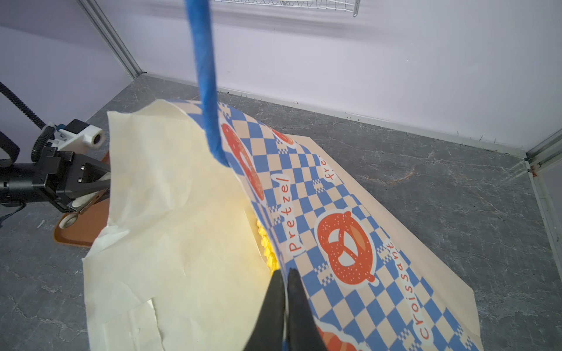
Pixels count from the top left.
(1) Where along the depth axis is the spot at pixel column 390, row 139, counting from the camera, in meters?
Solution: 0.473
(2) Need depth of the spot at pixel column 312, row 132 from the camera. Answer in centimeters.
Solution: 50.0
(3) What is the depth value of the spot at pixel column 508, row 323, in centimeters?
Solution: 28.7
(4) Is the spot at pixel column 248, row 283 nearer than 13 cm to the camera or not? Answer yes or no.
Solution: no
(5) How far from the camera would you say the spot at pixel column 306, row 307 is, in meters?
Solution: 0.069
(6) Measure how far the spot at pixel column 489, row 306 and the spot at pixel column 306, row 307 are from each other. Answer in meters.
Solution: 0.409
